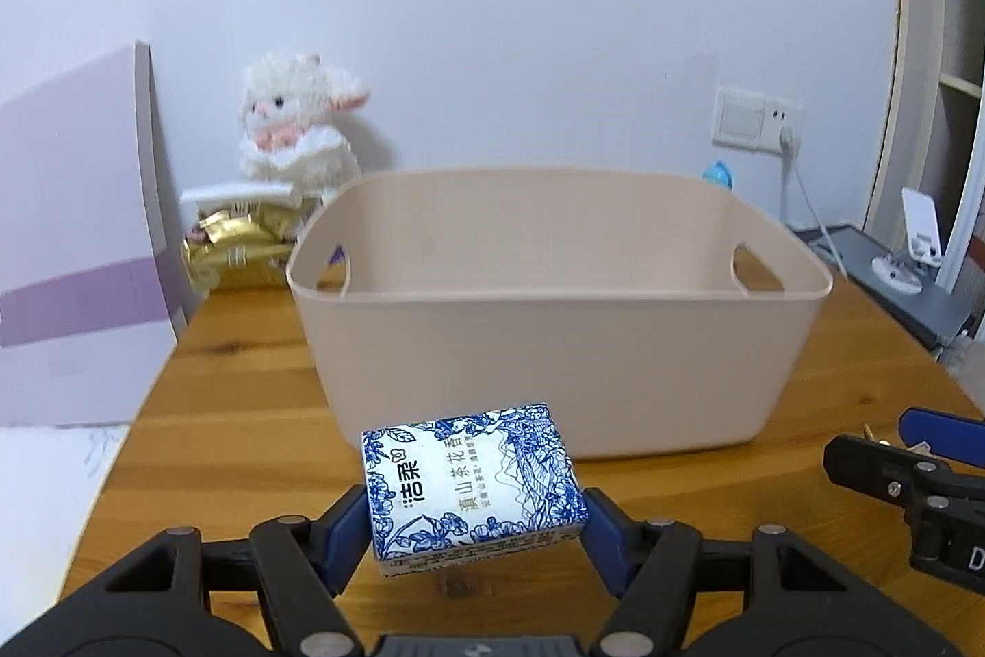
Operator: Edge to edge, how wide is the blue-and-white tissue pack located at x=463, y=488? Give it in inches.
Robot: 2.3 in
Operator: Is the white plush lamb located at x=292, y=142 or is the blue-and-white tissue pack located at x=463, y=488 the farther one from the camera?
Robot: the white plush lamb
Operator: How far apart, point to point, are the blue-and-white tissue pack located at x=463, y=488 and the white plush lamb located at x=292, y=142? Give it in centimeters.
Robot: 49.5 cm
